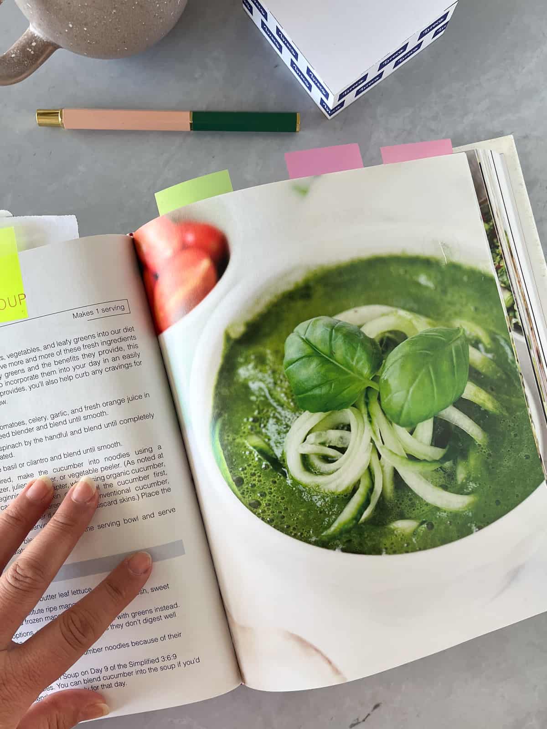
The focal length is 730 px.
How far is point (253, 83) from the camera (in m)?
0.41
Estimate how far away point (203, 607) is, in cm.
35.5
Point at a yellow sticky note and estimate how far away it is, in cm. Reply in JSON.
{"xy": [193, 191], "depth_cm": 35.9}
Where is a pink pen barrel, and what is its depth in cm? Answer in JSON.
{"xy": [127, 119], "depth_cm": 40.0}
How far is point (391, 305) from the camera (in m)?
0.35
